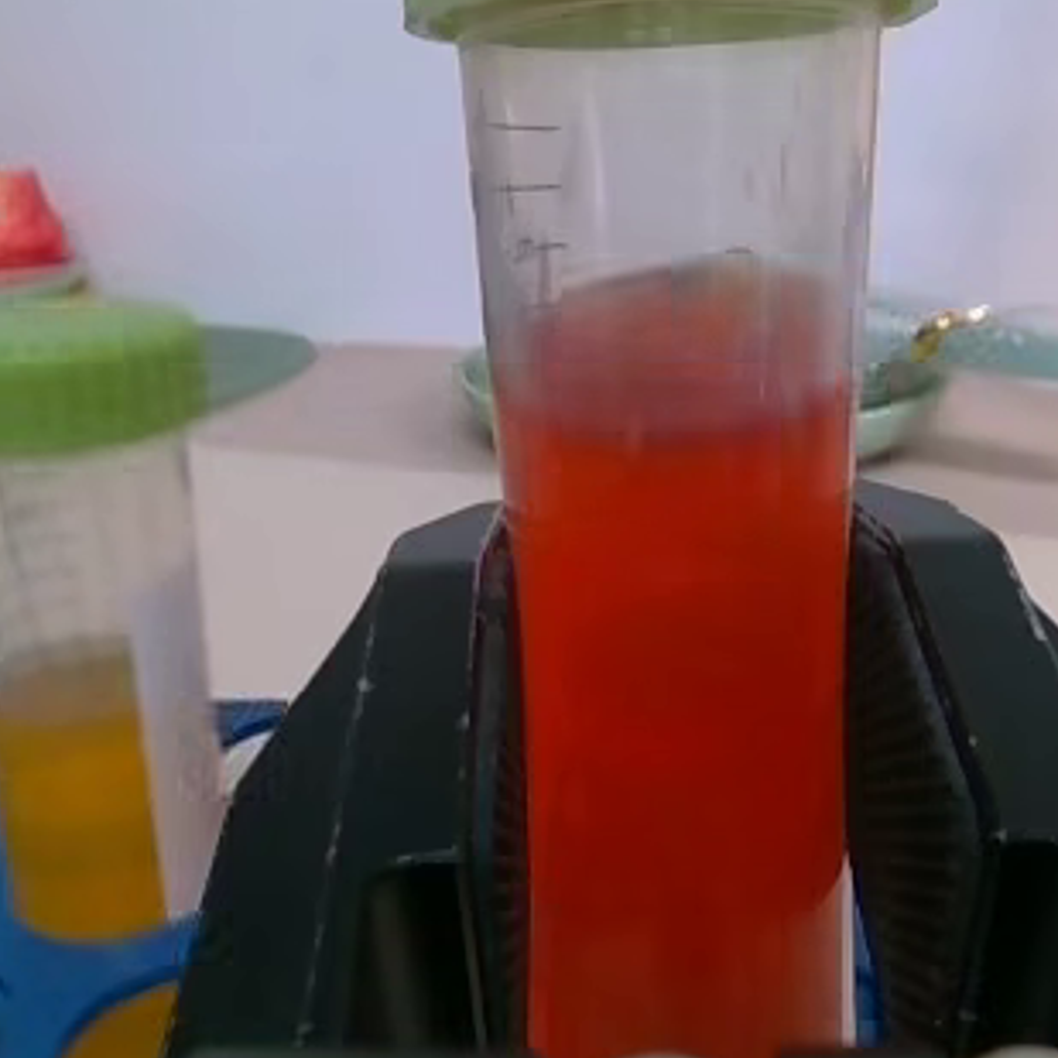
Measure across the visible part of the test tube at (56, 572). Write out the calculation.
Physical size ≈ 7.3 cm
Edges: (44, 307), (73, 940)
Size in the image = √((73 - 44)² + (940 - 307)²) = 634 px
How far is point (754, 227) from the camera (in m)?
0.08
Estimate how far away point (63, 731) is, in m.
0.15
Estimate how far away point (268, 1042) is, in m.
0.06
